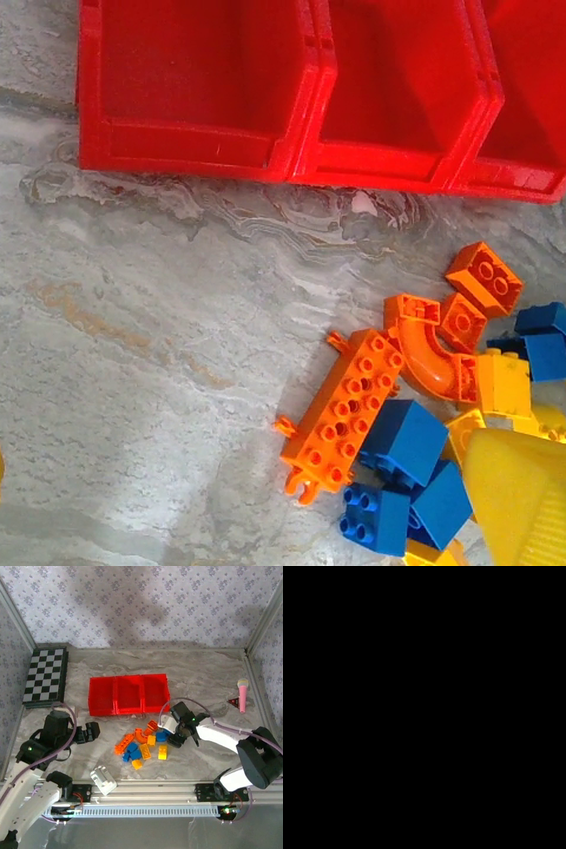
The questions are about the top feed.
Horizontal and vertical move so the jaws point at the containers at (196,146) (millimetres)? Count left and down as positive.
18, -31

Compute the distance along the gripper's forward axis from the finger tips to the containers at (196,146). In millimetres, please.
184

